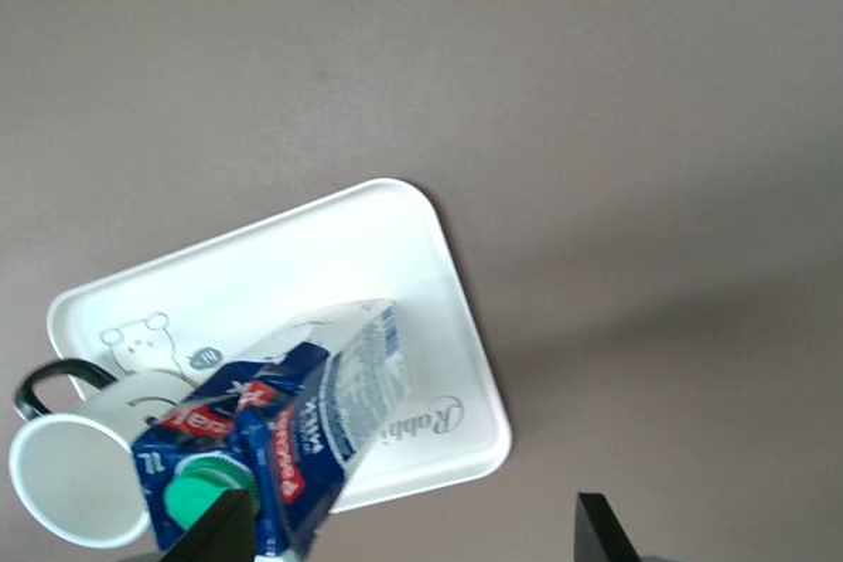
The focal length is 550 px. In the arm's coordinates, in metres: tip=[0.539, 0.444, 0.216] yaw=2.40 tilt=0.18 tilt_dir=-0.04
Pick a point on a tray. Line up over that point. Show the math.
Tray: pixel (177, 313)
Where the gripper would land: (480, 323)
Gap right in the picture ~ -0.221 m
Gap up in the picture ~ 0.003 m
Picture right, in the arm's axes = (cos(yaw), sin(yaw)) = (cos(2.40), sin(2.40)) = (-0.737, 0.675)
Picture up, in the arm's axes = (-sin(yaw), cos(yaw)) = (-0.675, -0.737)
Move = gap right * picture right + gap up * picture up = -0.221 * (-0.737, 0.675) + 0.003 * (-0.675, -0.737) = (0.161, -0.151) m
Goal = tip + move = (0.539, 0.444) + (0.161, -0.151) = (0.700, 0.293) m
Distance to move = sqrt(0.161**2 + (-0.151)**2) = 0.221 m
Lined up before moving (within 0.02 m)? 0.221 >= 0.02, so no
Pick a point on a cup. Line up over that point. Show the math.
Cup: pixel (74, 476)
Where the gripper would land: (480, 323)
Gap right in the picture ~ -0.273 m
Gap up in the picture ~ -0.100 m
Picture right, in the arm's axes = (cos(yaw), sin(yaw)) = (cos(2.40), sin(2.40)) = (-0.737, 0.675)
Picture up, in the arm's axes = (-sin(yaw), cos(yaw)) = (-0.675, -0.737)
Move = gap right * picture right + gap up * picture up = -0.273 * (-0.737, 0.675) + (-0.100) * (-0.675, -0.737) = (0.269, -0.111) m
Goal = tip + move = (0.539, 0.444) + (0.269, -0.111) = (0.808, 0.333) m
Distance to move = sqrt(0.269**2 + (-0.111)**2) = 0.291 m
Lined up before moving (within 0.02 m)? 0.291 >= 0.02, so no
